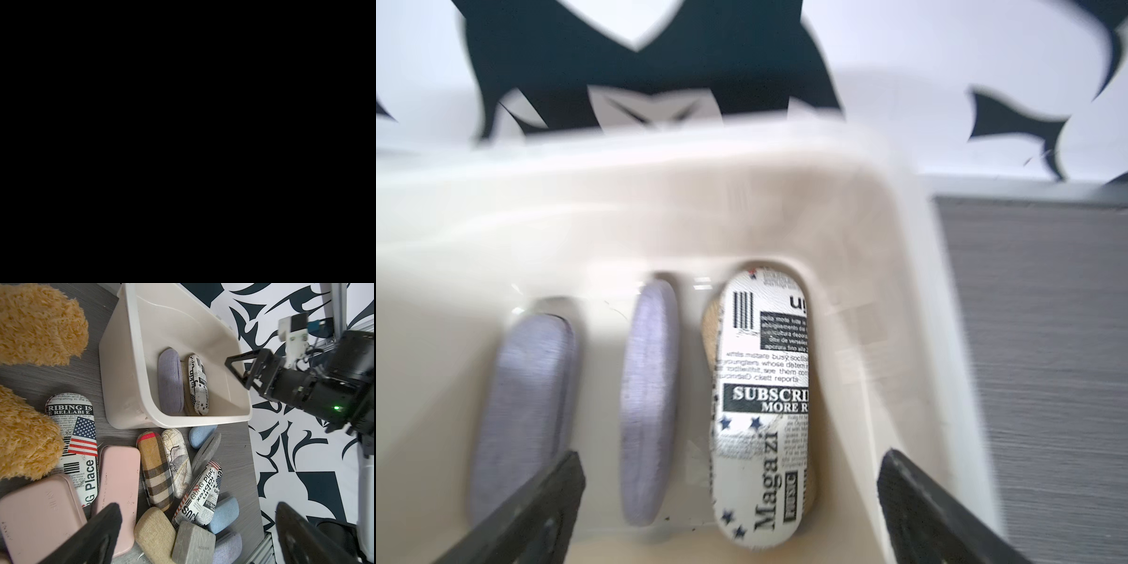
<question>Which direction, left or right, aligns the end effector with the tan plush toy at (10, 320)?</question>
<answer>left</answer>
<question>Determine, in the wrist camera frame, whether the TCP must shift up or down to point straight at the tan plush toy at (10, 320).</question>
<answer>up</answer>
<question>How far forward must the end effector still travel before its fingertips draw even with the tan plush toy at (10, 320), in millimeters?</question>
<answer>roughly 106 millimeters</answer>
